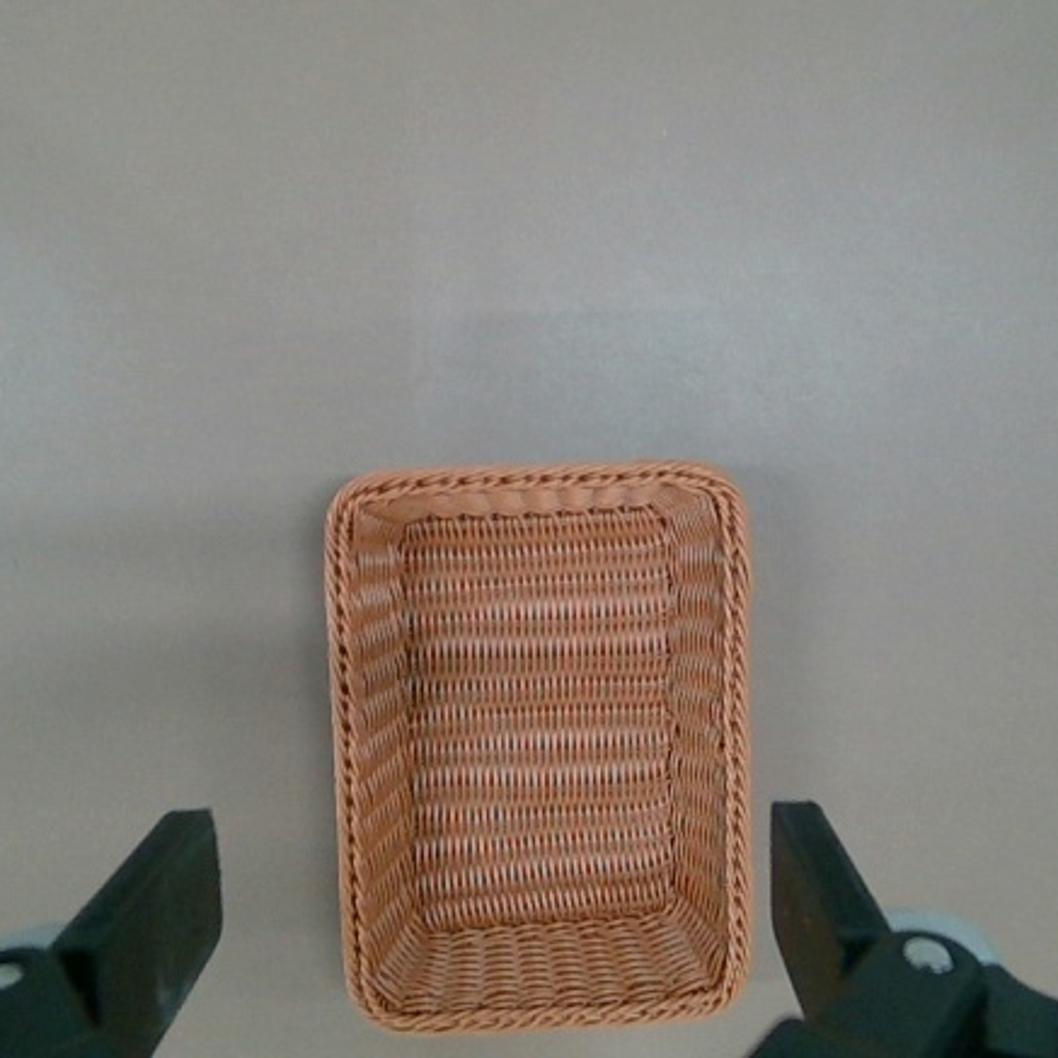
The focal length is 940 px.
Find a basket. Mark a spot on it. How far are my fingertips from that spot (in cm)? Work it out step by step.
Where the fingertips would meet: at (496, 821), depth ≈ 16.4 cm
Basket: at (538, 623), depth ≈ 60.2 cm
Forward = object depth - fingertip depth = 60.2 - 16.4 = 43.8 cm
Right of the fingertips ≈ -0.2 cm
Down from the fingertips ≈ 3.2 cm
Straight-line distance = sqrt(forward^2 + right^2 + down^2) = sqrt(43.8^2 + (-0.2)^2 + 3.2^2) = 43.9 cm
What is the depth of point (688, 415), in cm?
60.0
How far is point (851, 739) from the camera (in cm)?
61.5
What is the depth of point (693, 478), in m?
0.540
